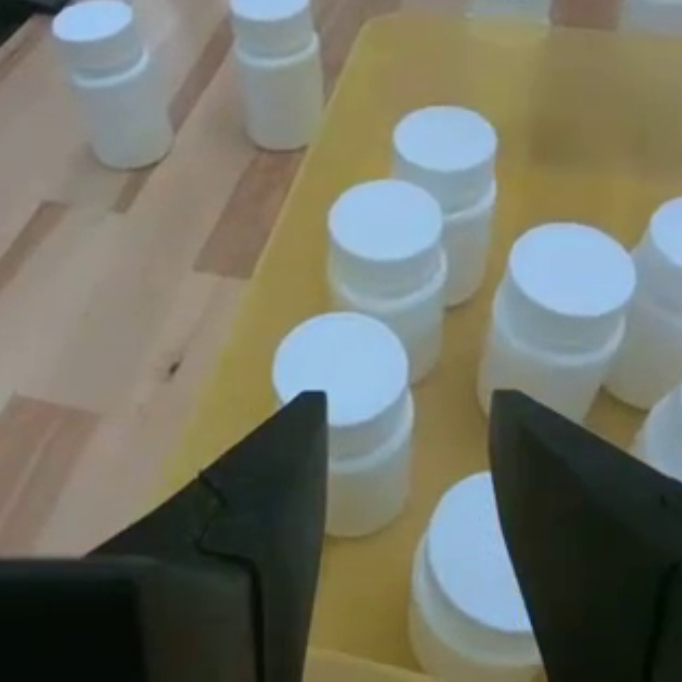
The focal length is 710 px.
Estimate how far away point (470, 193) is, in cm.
23.8
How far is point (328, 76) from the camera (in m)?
0.388
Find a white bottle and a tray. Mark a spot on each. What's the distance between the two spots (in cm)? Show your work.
White bottle: pixel (107, 57), depth ≈ 30.2 cm
Tray: pixel (639, 120), depth ≈ 30.9 cm
Gap in the image plane ≈ 23.3 cm
Depth gap = 30.9 - 30.2 = 0.7 cm
Straight-line distance = sqrt(gap in the image plane^2 + depth gap^2) = sqrt(23.3^2 + 0.7^2) = 23.3 cm
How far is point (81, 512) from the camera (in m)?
0.236
